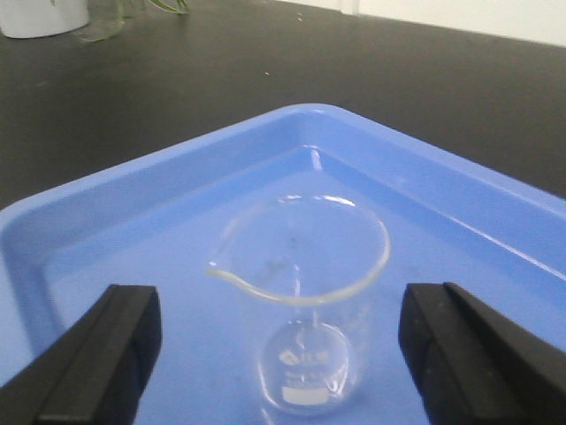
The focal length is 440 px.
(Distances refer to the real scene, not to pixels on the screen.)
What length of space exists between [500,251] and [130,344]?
8.70 inches

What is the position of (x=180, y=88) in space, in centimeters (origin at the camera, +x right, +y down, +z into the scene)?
(-10.6, -11.6, 46.3)

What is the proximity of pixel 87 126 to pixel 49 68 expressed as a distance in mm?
182

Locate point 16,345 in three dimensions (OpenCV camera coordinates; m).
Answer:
(-0.110, 0.061, 0.183)

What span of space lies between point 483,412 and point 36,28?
0.763 metres

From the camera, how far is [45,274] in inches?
9.71

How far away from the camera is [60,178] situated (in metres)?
0.322

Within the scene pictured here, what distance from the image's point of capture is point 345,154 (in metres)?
0.323

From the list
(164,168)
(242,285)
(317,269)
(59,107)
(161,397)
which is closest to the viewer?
(242,285)

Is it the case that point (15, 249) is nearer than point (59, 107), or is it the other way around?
point (15, 249)

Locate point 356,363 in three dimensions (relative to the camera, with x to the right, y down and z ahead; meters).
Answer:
(0.035, 0.077, 0.203)

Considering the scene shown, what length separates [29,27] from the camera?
0.649 meters

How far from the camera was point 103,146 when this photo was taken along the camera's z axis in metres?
0.363

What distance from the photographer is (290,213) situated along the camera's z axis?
207 millimetres

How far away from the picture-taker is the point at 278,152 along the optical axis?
1.087ft

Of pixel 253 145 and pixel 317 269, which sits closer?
pixel 317 269

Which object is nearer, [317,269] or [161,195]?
[317,269]

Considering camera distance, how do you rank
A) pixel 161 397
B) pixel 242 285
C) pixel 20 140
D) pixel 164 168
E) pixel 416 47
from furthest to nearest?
pixel 416 47 > pixel 20 140 > pixel 164 168 > pixel 161 397 > pixel 242 285

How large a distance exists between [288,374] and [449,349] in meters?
0.120

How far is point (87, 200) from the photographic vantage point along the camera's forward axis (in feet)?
0.864

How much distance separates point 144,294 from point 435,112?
1.182ft

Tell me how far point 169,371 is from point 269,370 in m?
0.046

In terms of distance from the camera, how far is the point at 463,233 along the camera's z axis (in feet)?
0.858
